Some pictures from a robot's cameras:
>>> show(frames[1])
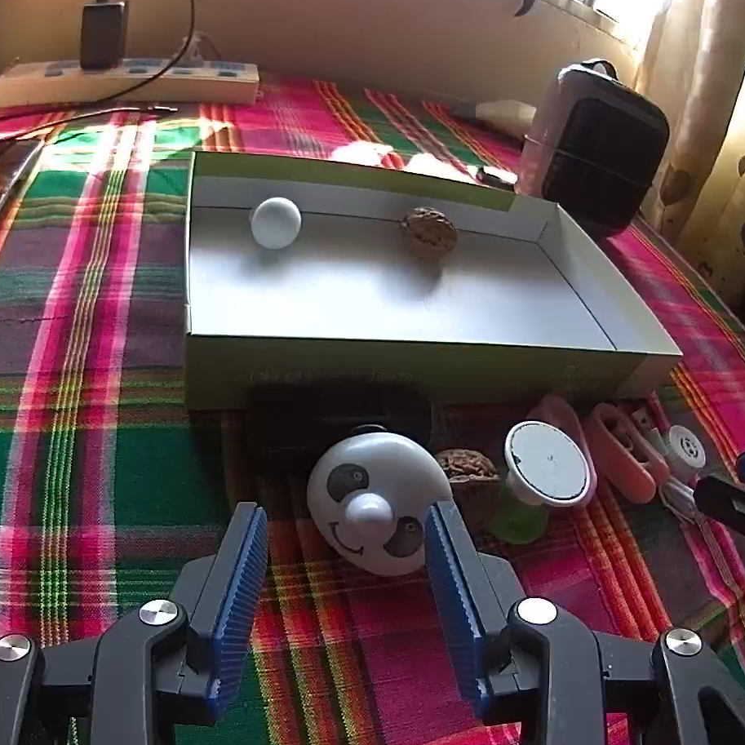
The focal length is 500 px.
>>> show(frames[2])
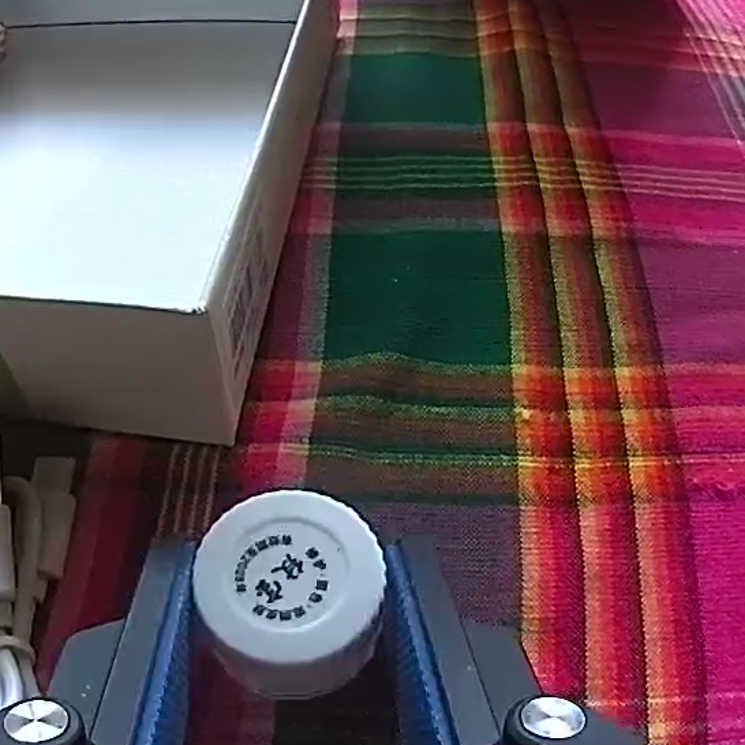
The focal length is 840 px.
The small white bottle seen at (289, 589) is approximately 1 in in width.
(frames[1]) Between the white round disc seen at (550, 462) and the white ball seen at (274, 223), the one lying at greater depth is the white ball.
